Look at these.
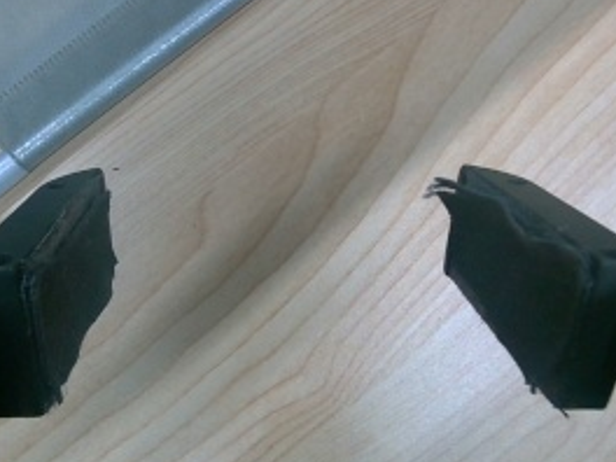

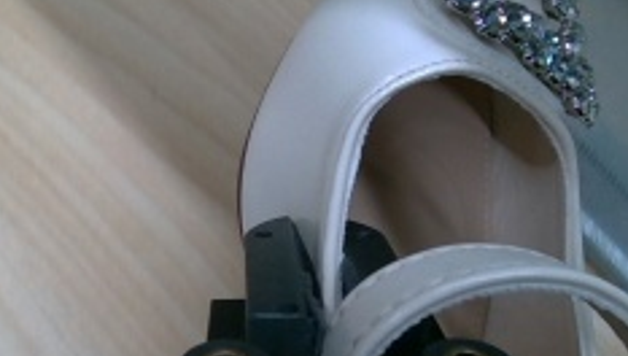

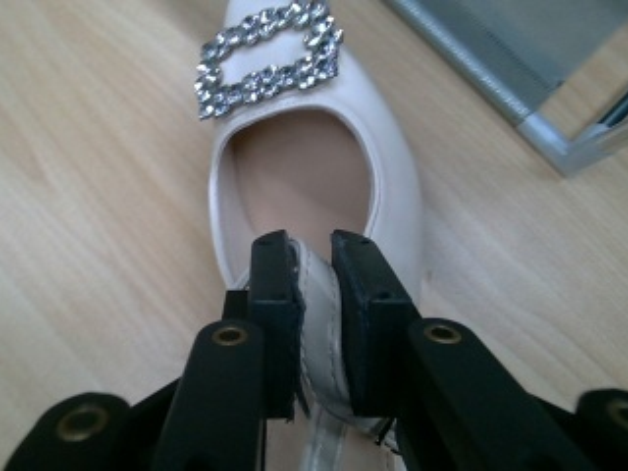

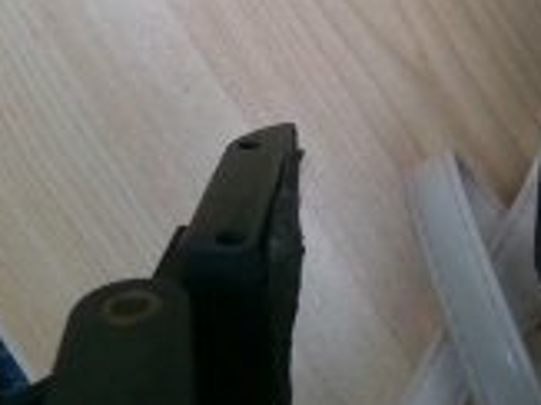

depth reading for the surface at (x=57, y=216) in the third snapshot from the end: 6.6 in.
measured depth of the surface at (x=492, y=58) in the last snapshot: 5.7 in.
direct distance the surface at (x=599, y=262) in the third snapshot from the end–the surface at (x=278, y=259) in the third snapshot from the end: 5.5 in.
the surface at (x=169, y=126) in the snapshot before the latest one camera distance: 7.8 in.
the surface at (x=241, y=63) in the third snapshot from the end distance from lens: 7.7 in.
